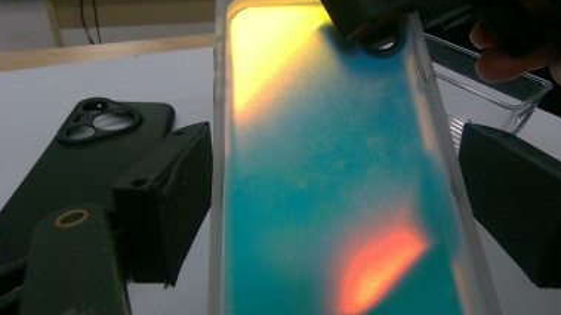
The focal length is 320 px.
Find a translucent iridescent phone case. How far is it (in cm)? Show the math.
Location: (342, 237)
Edges: (214, 142), (450, 143)
Size in the image = √((450 − 214)² + (143 − 142)²) = 236 px
True size ≈ 6.8 cm
Distance = focal length × true size ÷ size in the image = 320 × 6.8 ÷ 236 = 9.2 cm
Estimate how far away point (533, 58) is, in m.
0.143
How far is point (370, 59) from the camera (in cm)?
10.3
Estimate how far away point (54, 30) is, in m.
1.281
